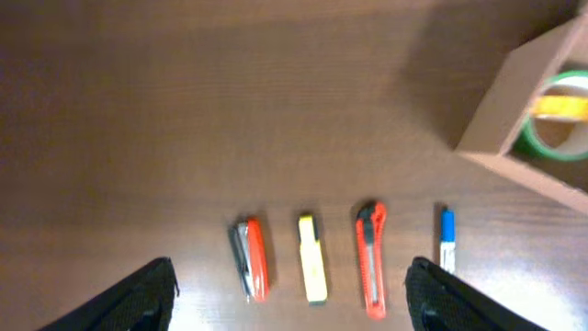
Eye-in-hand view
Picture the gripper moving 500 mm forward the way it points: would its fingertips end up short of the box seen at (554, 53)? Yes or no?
no
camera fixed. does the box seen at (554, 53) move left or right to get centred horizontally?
left
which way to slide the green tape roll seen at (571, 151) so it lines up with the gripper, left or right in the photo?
left
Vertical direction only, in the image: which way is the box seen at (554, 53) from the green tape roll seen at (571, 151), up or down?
up
